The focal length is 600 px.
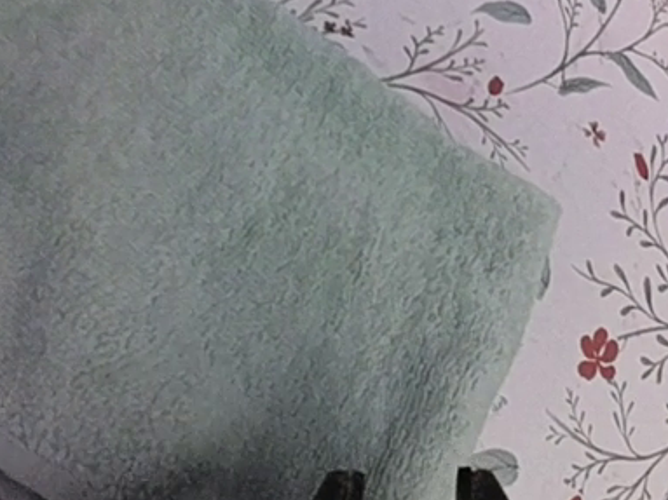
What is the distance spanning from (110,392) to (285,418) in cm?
3.9

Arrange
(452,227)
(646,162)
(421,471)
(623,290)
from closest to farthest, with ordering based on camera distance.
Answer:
(421,471) < (452,227) < (623,290) < (646,162)

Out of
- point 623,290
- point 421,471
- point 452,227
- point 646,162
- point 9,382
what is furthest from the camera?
point 646,162

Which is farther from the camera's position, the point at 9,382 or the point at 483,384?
the point at 483,384

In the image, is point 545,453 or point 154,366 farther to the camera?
point 545,453

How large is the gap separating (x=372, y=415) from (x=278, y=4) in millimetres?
114

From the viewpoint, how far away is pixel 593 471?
0.533 feet

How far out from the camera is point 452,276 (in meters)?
0.16

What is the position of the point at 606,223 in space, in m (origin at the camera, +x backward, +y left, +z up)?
(-0.188, -0.093, 0.008)

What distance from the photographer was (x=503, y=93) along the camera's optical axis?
0.18 meters

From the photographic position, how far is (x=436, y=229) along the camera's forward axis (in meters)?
0.16

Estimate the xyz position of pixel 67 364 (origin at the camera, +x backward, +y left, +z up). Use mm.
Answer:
(-115, 56, -24)

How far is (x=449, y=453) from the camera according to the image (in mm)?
145

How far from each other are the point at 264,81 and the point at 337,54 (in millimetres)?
26

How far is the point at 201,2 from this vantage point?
147 millimetres

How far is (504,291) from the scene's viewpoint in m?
0.16

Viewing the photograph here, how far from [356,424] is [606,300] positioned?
0.318ft

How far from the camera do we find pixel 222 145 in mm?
139

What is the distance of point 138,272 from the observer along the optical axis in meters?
0.12

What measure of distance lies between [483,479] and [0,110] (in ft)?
0.41

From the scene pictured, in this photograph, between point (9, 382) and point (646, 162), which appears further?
point (646, 162)

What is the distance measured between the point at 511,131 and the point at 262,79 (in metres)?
0.08

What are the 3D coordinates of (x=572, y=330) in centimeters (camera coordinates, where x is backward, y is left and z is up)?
(-17.2, -7.3, -2.6)
